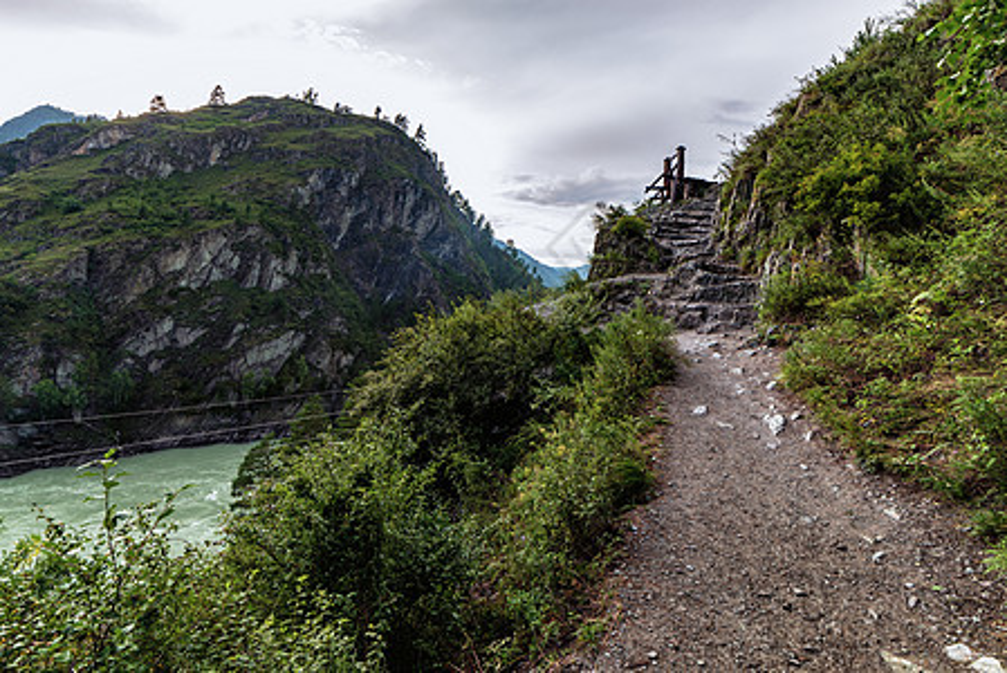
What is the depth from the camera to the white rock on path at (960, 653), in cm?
272.7
